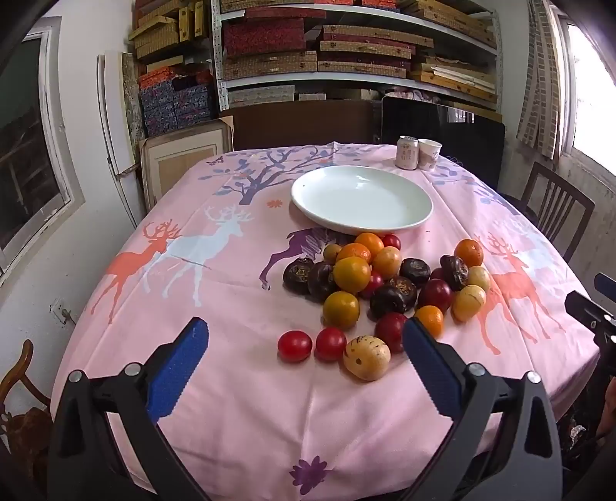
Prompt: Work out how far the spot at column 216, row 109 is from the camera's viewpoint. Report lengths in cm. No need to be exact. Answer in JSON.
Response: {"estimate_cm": 120}

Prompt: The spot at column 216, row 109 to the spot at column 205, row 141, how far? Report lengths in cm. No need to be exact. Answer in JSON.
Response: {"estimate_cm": 24}

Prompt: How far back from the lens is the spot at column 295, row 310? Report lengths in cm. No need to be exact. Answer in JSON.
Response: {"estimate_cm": 25}

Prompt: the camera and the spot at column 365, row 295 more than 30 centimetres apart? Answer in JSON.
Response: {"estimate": false}

